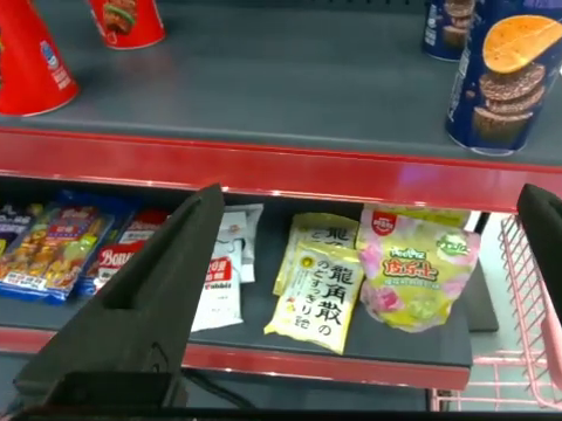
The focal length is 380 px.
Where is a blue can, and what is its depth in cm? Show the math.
Location: (523, 30)
Opposite edges: (467, 45), (551, 84)
Size in pixels = sqrt((551 - 467)**2 + (84 - 45)**2) = 93 px
Actual size ~ 6.1 cm
Depth = focal length * actual size / size in pixels = 380 * 6.1 / 93 = 24.9 cm
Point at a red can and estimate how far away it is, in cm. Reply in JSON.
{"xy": [125, 18], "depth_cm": 39.0}
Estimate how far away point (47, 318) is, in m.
0.642
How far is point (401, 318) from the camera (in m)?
0.614
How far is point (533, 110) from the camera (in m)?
0.266
